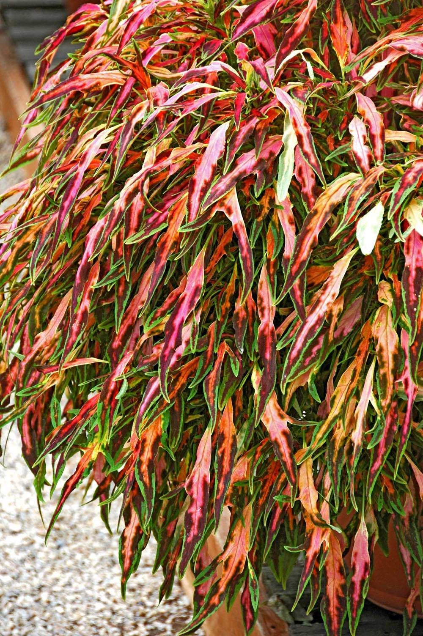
the cream colored leaf seen at (369, 228) actual length: 3.8 cm
approx. length of the red-streaked leaf seen at (266, 343): 11.6 cm
the terracotta pot seen at (390, 579) depth from viewpoint: 108.4 cm
